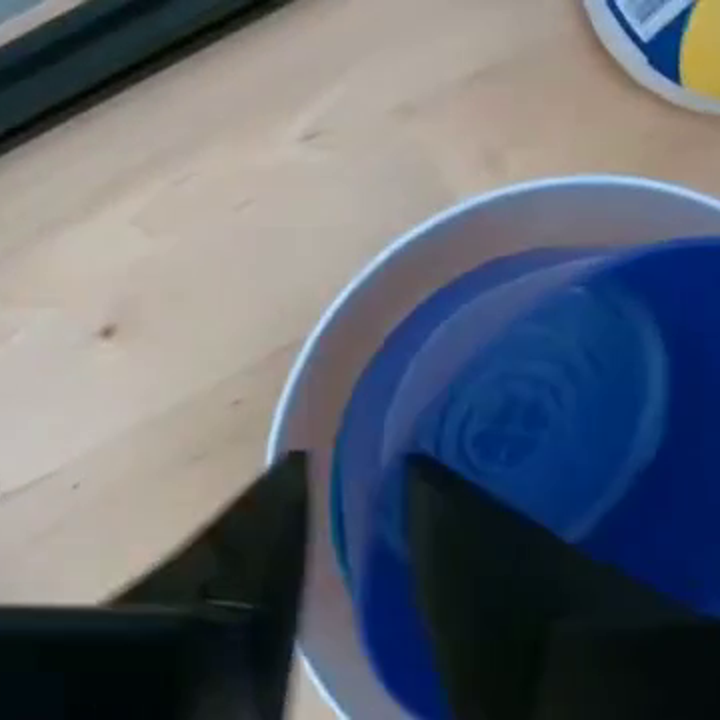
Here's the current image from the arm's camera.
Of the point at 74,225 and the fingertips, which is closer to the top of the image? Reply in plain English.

The point at 74,225 is nearer the top of the image than the fingertips.

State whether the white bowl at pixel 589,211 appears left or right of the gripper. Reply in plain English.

To center on the white bowl at pixel 589,211, the arm must translate right.

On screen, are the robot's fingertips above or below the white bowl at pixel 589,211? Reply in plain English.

The robot's fingertips appear below the white bowl at pixel 589,211 in the image.

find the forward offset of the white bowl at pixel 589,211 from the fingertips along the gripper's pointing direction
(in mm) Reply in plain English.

Along where the gripper points, the separation between its tips and the white bowl at pixel 589,211 is 60 mm.

